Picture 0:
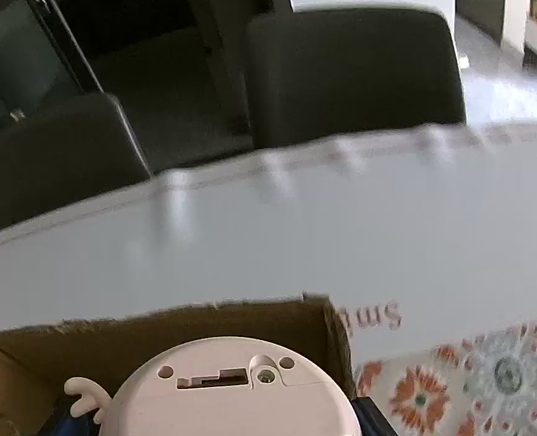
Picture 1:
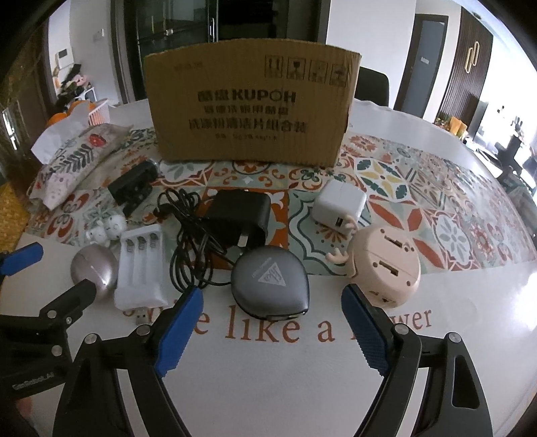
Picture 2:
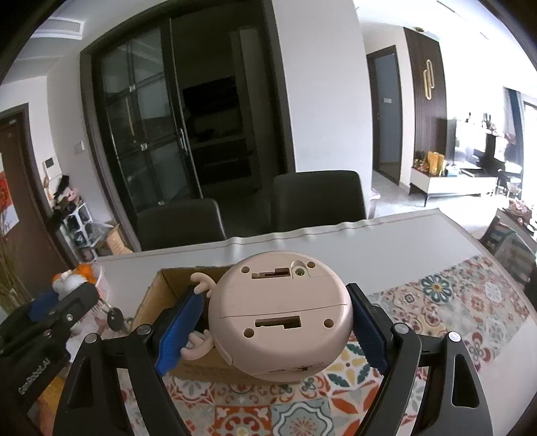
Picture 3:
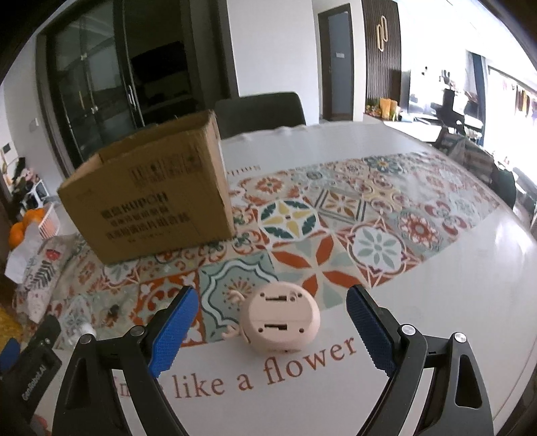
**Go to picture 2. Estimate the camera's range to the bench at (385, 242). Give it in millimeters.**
534mm

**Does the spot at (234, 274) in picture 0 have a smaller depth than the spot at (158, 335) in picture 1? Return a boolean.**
false

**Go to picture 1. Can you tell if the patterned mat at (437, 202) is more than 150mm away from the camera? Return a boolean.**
true

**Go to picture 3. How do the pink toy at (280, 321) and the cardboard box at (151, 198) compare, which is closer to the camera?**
the pink toy

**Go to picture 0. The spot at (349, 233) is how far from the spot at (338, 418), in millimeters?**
319mm

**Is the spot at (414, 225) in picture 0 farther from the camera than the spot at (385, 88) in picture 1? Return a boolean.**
false

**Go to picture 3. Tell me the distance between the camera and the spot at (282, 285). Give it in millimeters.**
182mm

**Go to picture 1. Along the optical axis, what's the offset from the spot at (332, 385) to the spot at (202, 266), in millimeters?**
43mm

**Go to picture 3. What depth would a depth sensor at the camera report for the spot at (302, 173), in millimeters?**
394mm

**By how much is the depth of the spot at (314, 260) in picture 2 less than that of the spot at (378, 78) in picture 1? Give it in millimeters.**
466mm

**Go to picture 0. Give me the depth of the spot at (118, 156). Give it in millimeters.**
514mm

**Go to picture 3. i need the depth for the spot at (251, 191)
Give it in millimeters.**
362mm

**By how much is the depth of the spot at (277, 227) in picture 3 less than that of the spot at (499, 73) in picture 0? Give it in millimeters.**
1711mm

